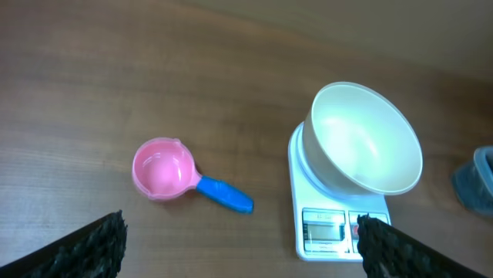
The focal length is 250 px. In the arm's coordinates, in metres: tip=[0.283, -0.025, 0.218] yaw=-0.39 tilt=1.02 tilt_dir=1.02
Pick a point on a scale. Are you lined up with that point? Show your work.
Scale: pixel (327, 211)
Going straight down, the gripper lands at: (195, 268)
Gap right in the image ~ 0.171 m
Gap up in the image ~ 0.073 m
Image right, in the arm's axes = (cos(yaw), sin(yaw)) = (cos(-0.39), sin(-0.39)) = (0.925, -0.380)
Image up, in the arm's axes = (-sin(yaw), cos(yaw)) = (0.380, 0.925)
Move = gap right * image right + gap up * image up = 0.171 * (0.925, -0.380) + 0.073 * (0.380, 0.925) = (0.186, 0.003) m
Goal = tip + move = (0.283, -0.025) + (0.186, 0.003) = (0.469, -0.022) m
Length of the move = sqrt(0.186**2 + 0.003**2) = 0.186 m
Lined up (within 0.02 m)? 0.186 >= 0.02, so no
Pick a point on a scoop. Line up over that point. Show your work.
Scoop: pixel (166, 176)
Going straight down, the gripper lands at: (195, 268)
Gap right in the image ~ -0.049 m
Gap up in the image ~ 0.105 m
Image right, in the arm's axes = (cos(yaw), sin(yaw)) = (cos(-0.39), sin(-0.39)) = (0.925, -0.380)
Image up, in the arm's axes = (-sin(yaw), cos(yaw)) = (0.380, 0.925)
Move = gap right * image right + gap up * image up = -0.049 * (0.925, -0.380) + 0.105 * (0.380, 0.925) = (-0.005, 0.116) m
Goal = tip + move = (0.283, -0.025) + (-0.005, 0.116) = (0.278, 0.091) m
Length of the move = sqrt((-0.005)**2 + 0.116**2) = 0.116 m
Lined up before the move (within 0.02 m)? 0.116 >= 0.02, so no
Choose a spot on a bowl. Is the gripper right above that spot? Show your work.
Bowl: pixel (362, 147)
Going straight down, the gripper lands at: (195, 268)
Gap right in the image ~ 0.237 m
Gap up in the image ~ 0.172 m
Image right, in the arm's axes = (cos(yaw), sin(yaw)) = (cos(-0.39), sin(-0.39)) = (0.925, -0.380)
Image up, in the arm's axes = (-sin(yaw), cos(yaw)) = (0.380, 0.925)
Move = gap right * image right + gap up * image up = 0.237 * (0.925, -0.380) + 0.172 * (0.380, 0.925) = (0.285, 0.069) m
Goal = tip + move = (0.283, -0.025) + (0.285, 0.069) = (0.568, 0.044) m
Length of the move = sqrt(0.285**2 + 0.069**2) = 0.293 m
Lined up (within 0.02 m)? 0.293 >= 0.02, so no
